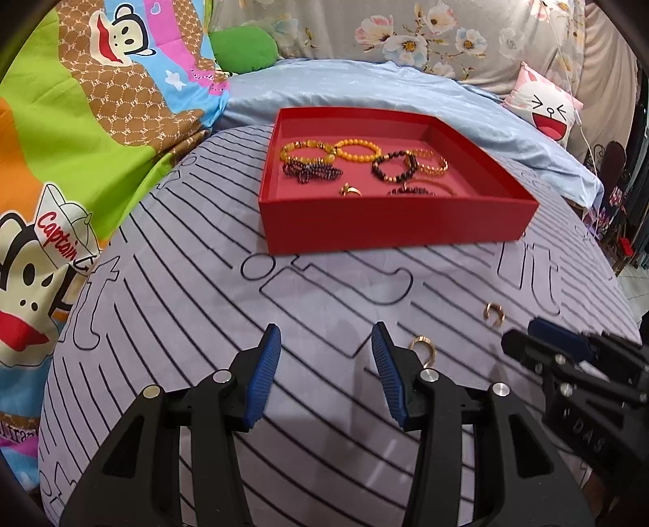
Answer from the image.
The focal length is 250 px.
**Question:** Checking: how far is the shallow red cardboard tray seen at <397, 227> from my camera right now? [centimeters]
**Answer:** 16.8

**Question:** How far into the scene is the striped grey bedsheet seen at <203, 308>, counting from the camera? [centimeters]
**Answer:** 15.0

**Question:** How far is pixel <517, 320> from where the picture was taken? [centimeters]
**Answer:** 14.5

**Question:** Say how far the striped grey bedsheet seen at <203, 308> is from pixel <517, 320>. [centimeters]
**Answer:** 22.8

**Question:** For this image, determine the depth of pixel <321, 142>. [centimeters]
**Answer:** 30.2

